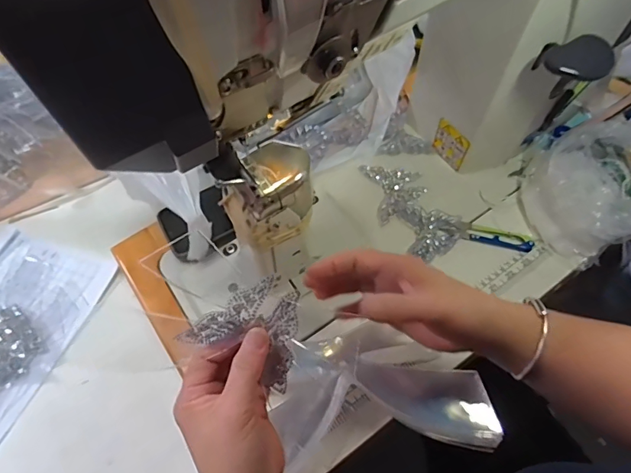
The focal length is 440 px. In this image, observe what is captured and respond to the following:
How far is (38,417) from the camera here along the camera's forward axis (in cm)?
45.3

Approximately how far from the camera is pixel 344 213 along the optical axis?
52.5cm

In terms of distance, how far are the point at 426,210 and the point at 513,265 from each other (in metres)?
0.12

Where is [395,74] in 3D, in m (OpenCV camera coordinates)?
(0.099, -0.200, 0.534)

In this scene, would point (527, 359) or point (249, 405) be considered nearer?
point (249, 405)

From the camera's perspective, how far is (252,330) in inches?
12.37

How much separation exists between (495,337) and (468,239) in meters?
0.20

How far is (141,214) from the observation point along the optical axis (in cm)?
58.0

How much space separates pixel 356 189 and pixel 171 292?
24.7 centimetres

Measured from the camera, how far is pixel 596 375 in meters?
0.34

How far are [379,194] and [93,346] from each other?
0.37m

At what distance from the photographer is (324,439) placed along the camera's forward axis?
41.3 cm

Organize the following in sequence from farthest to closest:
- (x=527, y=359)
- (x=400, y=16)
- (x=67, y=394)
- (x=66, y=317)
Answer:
(x=66, y=317)
(x=67, y=394)
(x=527, y=359)
(x=400, y=16)

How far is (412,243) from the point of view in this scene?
1.671ft

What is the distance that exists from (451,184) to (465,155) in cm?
4.0

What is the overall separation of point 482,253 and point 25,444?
1.666 ft

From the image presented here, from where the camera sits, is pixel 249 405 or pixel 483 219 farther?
pixel 483 219

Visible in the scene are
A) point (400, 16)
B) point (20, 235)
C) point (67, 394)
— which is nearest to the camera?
point (400, 16)

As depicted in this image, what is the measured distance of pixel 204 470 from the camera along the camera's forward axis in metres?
0.29

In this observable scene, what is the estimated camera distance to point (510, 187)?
54.2cm

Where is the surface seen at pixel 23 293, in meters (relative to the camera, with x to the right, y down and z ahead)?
(-0.346, 0.067, 0.535)

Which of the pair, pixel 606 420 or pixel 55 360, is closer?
pixel 606 420

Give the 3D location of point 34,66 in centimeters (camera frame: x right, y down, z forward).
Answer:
(-10.1, -6.1, 15.9)
